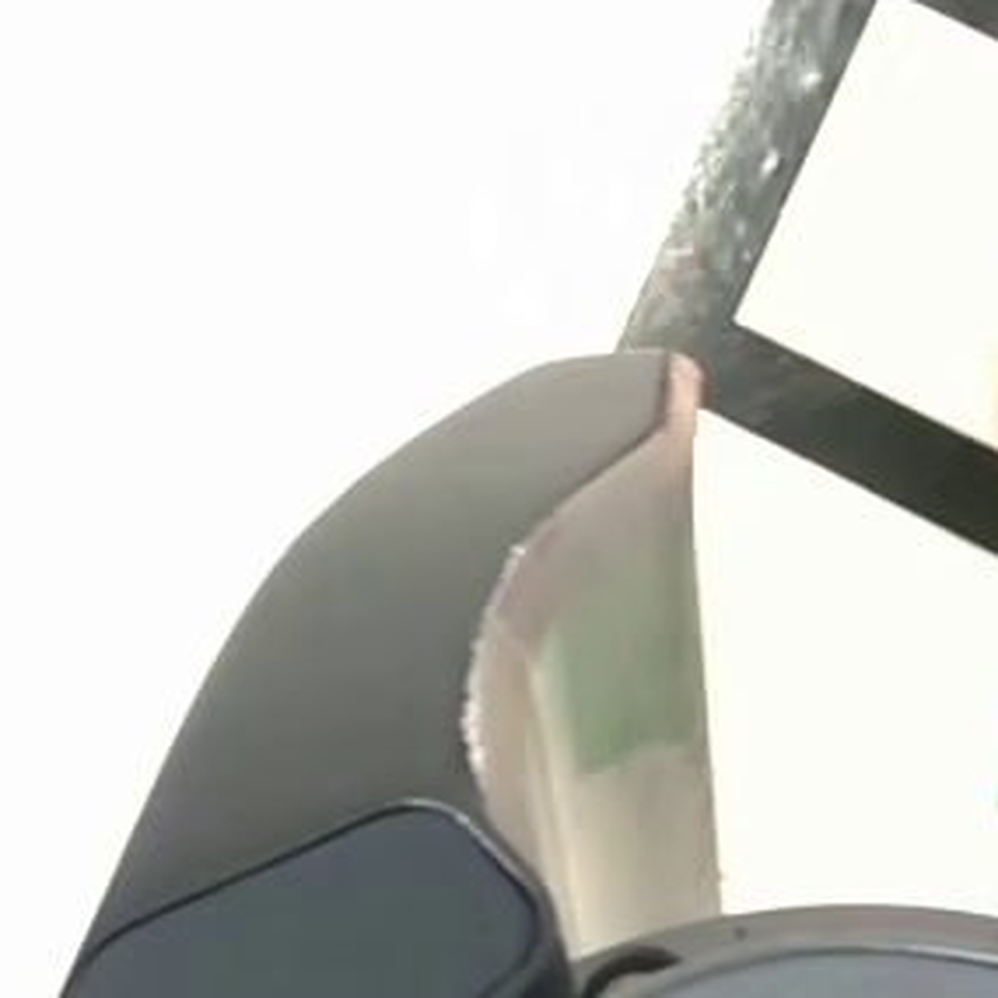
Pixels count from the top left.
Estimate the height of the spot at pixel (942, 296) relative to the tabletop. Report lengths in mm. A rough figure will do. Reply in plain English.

It's 0 mm up.

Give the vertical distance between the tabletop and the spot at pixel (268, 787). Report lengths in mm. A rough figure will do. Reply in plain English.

It's 179 mm up.

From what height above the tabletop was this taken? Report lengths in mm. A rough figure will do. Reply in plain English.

The camera is at 236 mm.

